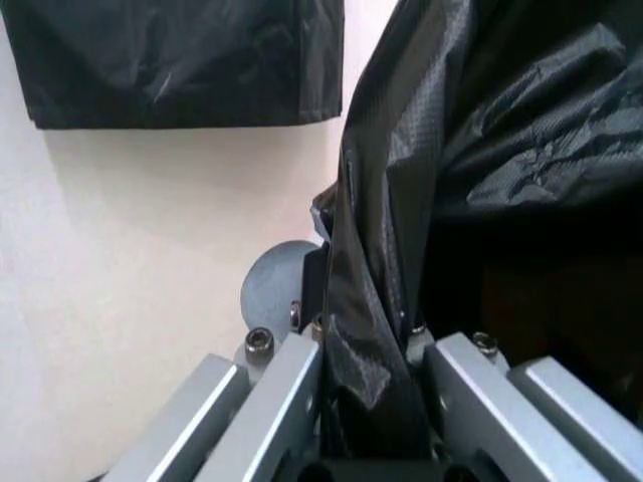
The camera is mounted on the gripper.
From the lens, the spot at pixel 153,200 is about 34.6 centimeters away.
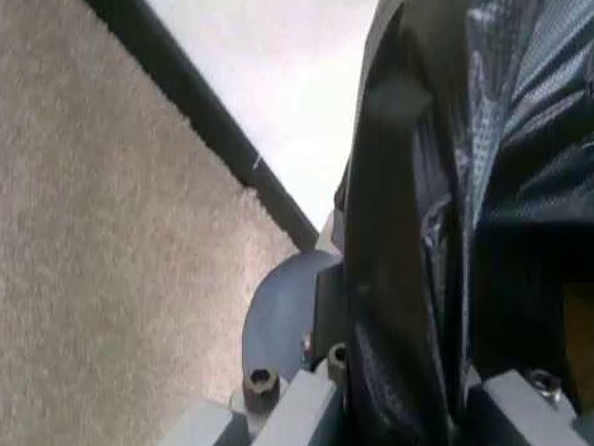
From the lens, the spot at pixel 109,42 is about 43.1 centimeters away.
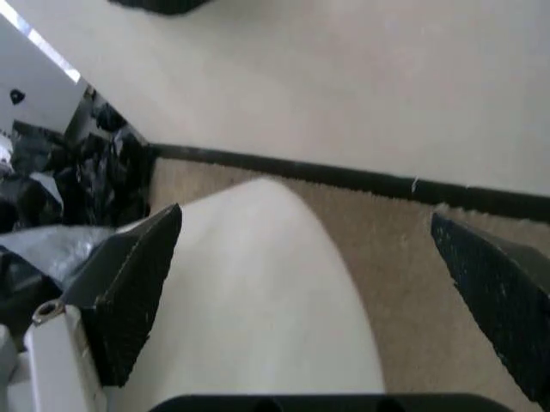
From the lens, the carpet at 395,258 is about 50.4 centimeters away.
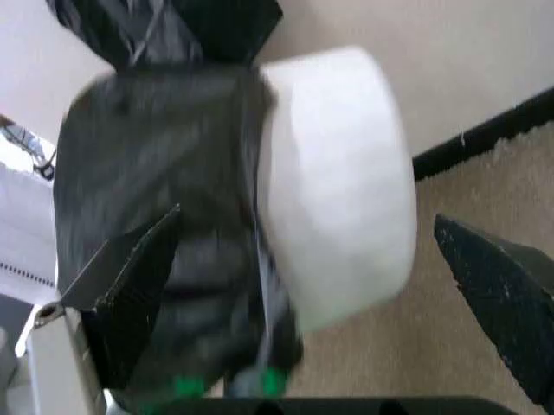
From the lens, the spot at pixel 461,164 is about 53.6 centimeters away.
